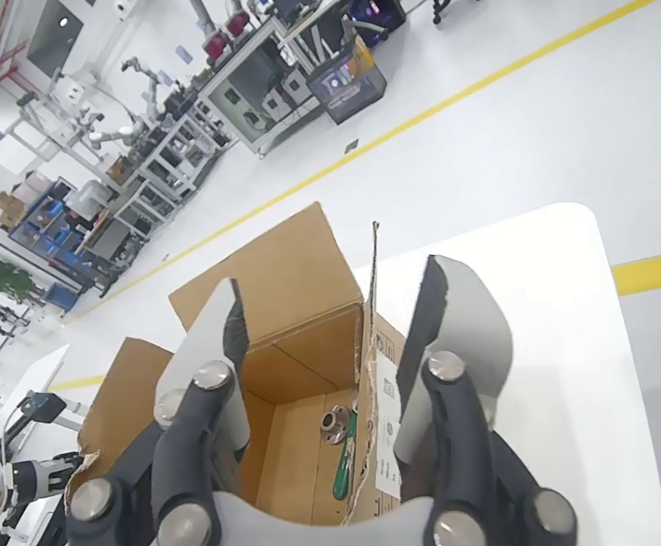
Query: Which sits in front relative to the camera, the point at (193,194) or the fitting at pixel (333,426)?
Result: The fitting at pixel (333,426) is nearer.
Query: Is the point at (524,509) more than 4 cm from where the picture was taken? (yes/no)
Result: yes
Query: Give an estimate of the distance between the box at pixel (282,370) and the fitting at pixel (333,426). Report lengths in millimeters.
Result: Straight line: 108 mm.
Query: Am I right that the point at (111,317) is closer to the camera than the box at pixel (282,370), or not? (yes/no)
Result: no
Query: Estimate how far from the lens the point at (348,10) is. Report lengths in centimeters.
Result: 312.3 cm.
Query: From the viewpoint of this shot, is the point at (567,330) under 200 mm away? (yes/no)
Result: no
